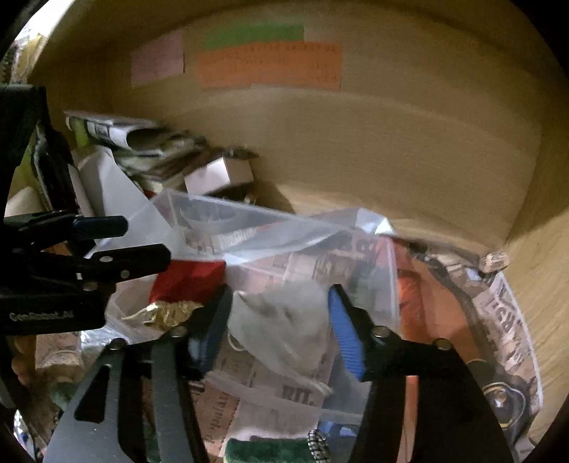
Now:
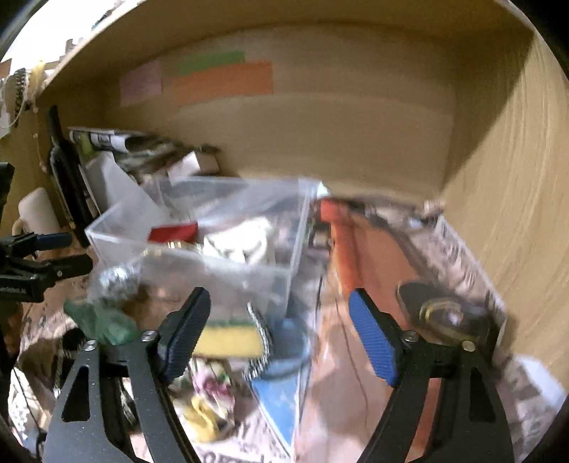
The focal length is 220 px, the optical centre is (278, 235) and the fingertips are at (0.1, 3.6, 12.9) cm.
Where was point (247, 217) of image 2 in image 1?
[290, 257]
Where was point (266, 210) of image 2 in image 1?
[314, 245]
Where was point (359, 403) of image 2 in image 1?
out of view
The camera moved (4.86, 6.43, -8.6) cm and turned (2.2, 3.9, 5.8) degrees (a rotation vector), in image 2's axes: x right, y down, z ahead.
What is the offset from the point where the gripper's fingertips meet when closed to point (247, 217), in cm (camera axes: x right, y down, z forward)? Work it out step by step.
Match in image 1: (290, 257)
Lens distortion: small
With the camera's turn undone = (290, 257) rotated by (-2.2, -3.9, -5.8) degrees = (278, 265)
Disparity in y = 265 − 217 = 48 px
Pixels from centre = 265 − 235 = 30 px
Depth = (focal length × move down − pixels from centre × move ahead) / disparity = (220 × 6.43 − 30 × (-8.6)) / 48 = (1414.6 − (-258)) / 48 = 1672.6 / 48 = 34.8 cm
Right of the camera = (x − centre x) × depth / focal length = (247 − 278) × 34.8 / 220 = -4.9 cm
Down from the camera = (y − centre y) × depth / focal length = (217 − 235) × 34.8 / 220 = -2.8 cm
Offset = (right, down, depth) − fingertips = (-4.9, -2.8, 34.8) − (0.1, 3.6, 12.9) = (-5.0, -6.4, 21.9) cm
Between the fingers? no
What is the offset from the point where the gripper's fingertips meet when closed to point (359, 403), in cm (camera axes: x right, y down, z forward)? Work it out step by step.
Match in image 1: out of view, so can't triangulate
Depth by eye ≈ 11.9 cm
Right of the camera ≈ 6.0 cm
Down from the camera ≈ 12.4 cm
Offset = (right, down, depth) − fingertips = (6.0, 12.4, 11.9) − (0.1, 3.6, 12.9) = (5.9, 8.8, -1.0) cm
Between the fingers? no
